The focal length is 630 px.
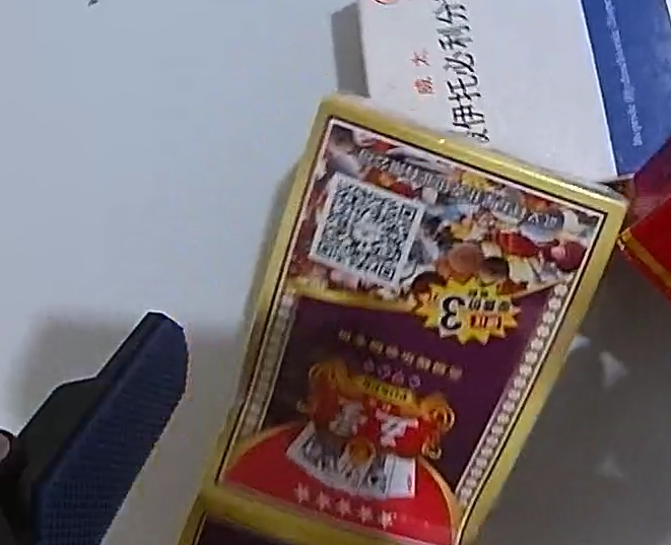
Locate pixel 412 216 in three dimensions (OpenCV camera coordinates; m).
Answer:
(0.013, -0.010, 0.108)

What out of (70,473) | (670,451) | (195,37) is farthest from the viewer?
(195,37)

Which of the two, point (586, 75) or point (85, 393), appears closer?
point (85, 393)

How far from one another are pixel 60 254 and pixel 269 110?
0.254 feet

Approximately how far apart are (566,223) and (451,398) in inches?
1.59

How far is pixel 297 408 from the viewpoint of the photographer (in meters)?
0.12

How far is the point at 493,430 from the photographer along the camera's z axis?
119 mm

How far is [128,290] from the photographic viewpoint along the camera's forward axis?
0.551ft

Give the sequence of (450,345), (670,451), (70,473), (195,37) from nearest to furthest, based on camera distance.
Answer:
1. (70,473)
2. (450,345)
3. (670,451)
4. (195,37)

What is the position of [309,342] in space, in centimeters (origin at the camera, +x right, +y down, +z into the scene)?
(-0.5, 1.4, 12.0)

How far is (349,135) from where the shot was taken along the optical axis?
0.11 meters

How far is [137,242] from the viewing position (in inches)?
6.56

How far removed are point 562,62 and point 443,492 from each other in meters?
0.09

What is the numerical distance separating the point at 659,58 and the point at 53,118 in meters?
0.17

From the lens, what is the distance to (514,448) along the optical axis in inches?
4.70

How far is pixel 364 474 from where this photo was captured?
0.405ft

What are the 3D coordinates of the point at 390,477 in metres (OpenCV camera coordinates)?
(0.010, 0.043, 0.124)

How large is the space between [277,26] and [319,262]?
2.98 inches

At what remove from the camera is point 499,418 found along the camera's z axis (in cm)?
11.8

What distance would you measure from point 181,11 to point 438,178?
4.03 inches

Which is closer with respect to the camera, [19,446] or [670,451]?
[19,446]

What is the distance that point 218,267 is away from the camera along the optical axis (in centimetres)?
16.1
